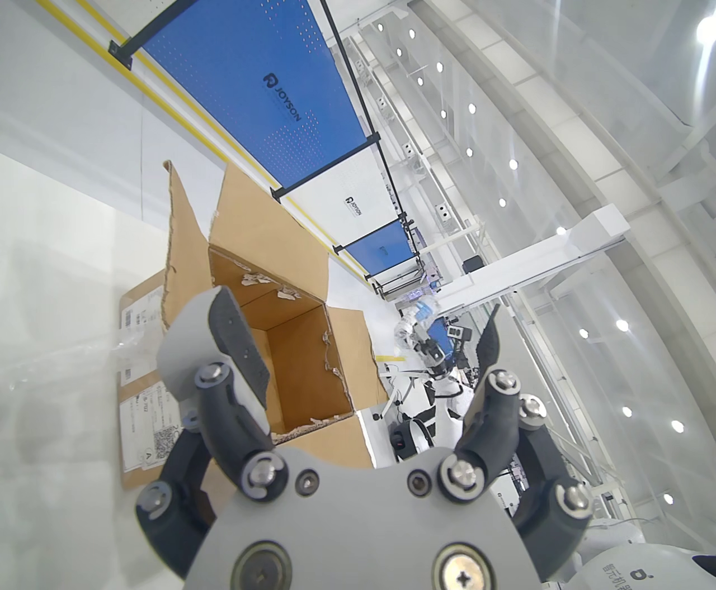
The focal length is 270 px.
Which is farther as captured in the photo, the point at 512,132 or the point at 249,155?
the point at 512,132

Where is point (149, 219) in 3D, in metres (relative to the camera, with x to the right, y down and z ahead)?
(-0.975, -0.344, 1.168)

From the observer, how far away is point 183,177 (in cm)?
148.7

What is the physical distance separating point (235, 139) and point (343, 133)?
0.881 metres

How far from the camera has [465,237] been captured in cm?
769.2

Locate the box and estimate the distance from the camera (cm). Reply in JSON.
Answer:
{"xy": [291, 346], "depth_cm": 56.2}

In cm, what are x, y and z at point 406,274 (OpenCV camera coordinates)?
(88.5, -43.5, 554.4)

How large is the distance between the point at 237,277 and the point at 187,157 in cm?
170.7

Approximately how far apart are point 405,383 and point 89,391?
4.071 m

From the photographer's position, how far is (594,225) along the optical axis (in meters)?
5.397

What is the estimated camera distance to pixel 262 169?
234.9 cm

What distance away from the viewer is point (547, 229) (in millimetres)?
6760

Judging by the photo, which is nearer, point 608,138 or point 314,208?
point 314,208

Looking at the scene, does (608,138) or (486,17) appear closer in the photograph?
(608,138)

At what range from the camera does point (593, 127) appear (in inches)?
222.94

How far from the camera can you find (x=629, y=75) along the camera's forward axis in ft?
14.880

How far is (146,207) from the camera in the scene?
3.863 feet

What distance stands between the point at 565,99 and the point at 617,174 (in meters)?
2.255
